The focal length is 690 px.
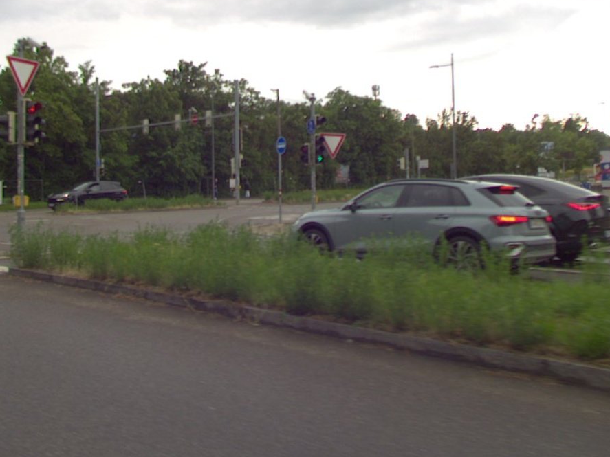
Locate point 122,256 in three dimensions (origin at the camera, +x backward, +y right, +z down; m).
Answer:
(-8.95, -2.42, 0.36)

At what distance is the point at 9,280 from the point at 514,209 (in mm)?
7442

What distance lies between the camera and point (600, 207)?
11992mm

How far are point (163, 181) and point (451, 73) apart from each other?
28.0 meters

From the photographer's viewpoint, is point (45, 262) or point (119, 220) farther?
point (119, 220)

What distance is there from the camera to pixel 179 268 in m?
8.15

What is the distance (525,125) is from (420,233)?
29.1 meters

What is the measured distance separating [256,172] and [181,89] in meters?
12.1

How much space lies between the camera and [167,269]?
26.4 feet

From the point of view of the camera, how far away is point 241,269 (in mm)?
7684

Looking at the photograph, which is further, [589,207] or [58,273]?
[589,207]

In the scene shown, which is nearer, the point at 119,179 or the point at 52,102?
the point at 52,102

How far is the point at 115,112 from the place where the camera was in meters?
58.7

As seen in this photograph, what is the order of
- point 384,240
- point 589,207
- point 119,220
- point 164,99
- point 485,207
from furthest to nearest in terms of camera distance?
point 164,99 > point 119,220 > point 589,207 > point 384,240 > point 485,207

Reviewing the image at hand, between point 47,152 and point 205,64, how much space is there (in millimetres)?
24304

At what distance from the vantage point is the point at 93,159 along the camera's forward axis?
5545 cm

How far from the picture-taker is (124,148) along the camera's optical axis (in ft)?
190

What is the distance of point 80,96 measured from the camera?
56329 millimetres

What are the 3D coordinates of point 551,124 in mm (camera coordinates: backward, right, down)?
(-58039, 20260, -8494)

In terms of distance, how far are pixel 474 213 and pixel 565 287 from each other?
8.92ft

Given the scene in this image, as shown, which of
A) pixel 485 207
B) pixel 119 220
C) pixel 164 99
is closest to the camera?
pixel 485 207

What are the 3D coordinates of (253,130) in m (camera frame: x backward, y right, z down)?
(-77.18, -5.97, -10.89)

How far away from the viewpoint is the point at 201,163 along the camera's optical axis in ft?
229
